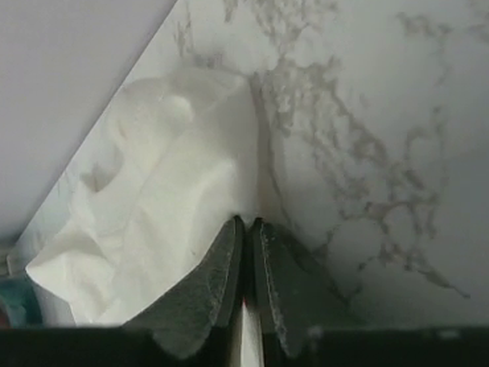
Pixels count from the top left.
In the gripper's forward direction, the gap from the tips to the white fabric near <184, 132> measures 3 cm.
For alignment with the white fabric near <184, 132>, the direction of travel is left.
